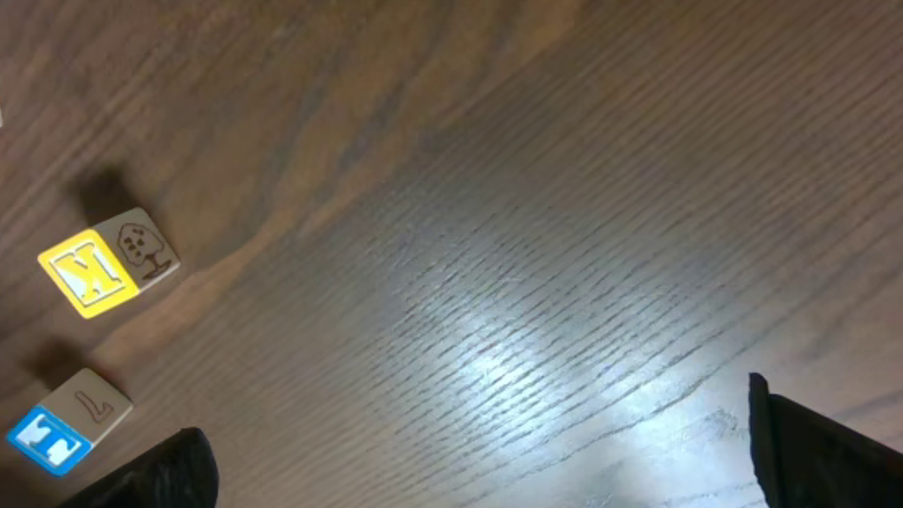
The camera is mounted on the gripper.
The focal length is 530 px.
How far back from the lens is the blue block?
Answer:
About 237 millimetres
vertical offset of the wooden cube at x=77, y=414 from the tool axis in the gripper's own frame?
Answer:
92 millimetres down
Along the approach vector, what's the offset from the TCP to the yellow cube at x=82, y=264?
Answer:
About 112 millimetres
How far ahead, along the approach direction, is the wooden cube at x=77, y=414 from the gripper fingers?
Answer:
About 117 millimetres
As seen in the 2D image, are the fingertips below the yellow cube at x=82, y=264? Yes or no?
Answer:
Yes
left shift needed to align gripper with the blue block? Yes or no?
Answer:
Yes
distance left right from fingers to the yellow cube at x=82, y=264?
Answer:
149 millimetres left
